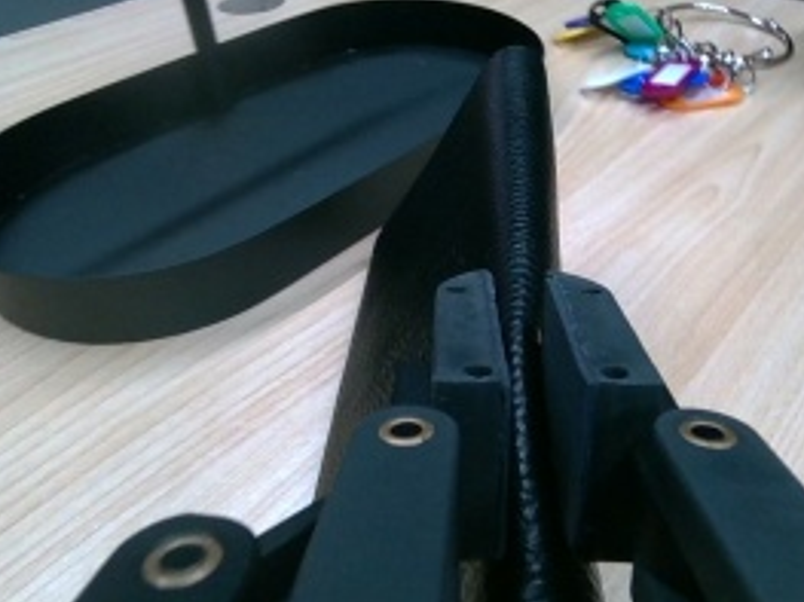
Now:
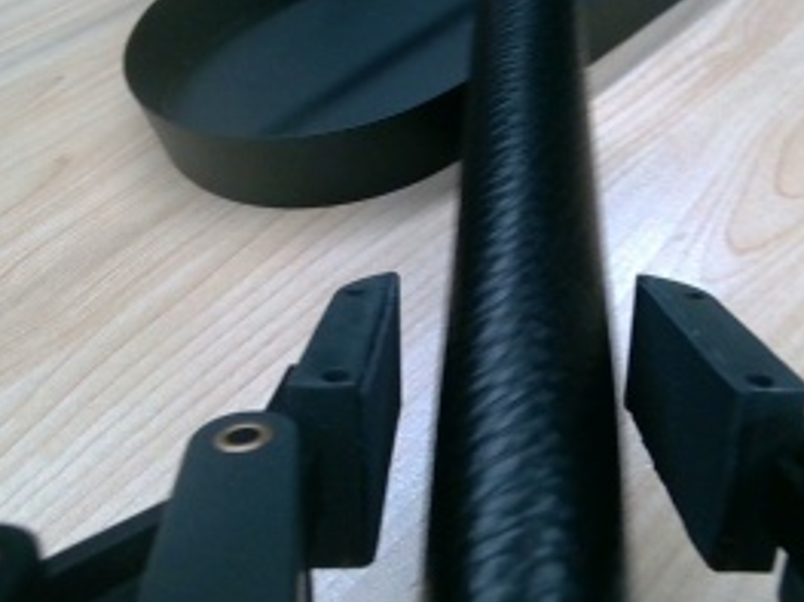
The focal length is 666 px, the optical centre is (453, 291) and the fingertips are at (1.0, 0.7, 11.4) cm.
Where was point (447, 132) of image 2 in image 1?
[261, 274]
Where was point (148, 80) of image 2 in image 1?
out of view
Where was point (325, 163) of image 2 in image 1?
[134, 301]
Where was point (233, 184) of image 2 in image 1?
[39, 320]
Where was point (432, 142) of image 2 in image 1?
[245, 282]
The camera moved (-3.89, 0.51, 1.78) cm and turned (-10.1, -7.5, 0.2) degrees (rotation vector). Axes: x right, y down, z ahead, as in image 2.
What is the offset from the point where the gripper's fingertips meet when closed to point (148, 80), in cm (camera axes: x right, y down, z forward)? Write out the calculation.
Match in image 1: out of view, so can't triangulate
Depth by eye ≈ 25.9 cm
Right of the camera = (x − centre x) × depth ÷ focal length = (148 − 453) × 25.9 ÷ 666 = -11.9 cm
Down from the camera = (y − centre y) × depth ÷ focal length = (80 − 291) × 25.9 ÷ 666 = -8.2 cm
From the fingertips = (right, down, depth) − fingertips = (-11.9, -8.2, 25.9) − (1.0, 0.7, 11.4) = (-12.9, -8.9, 14.5) cm
If I closed now, would that point be between the fingertips? no
